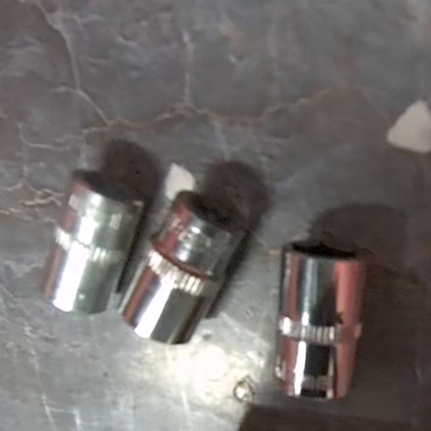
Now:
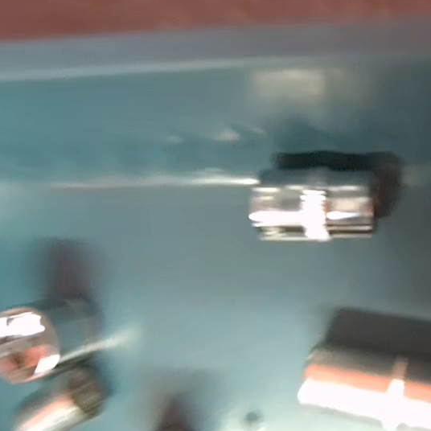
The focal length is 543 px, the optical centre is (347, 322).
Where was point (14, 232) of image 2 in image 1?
out of view
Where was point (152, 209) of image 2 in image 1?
out of view
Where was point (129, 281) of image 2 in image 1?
out of view
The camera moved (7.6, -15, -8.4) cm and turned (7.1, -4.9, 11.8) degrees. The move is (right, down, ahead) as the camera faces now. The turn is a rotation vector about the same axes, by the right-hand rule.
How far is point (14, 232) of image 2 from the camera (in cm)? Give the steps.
Match in image 1: out of view, so can't triangulate
Depth by eye ~ 16.1 cm
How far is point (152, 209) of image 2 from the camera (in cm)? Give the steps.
Match in image 1: out of view, so can't triangulate
Depth by eye ~ 15.2 cm
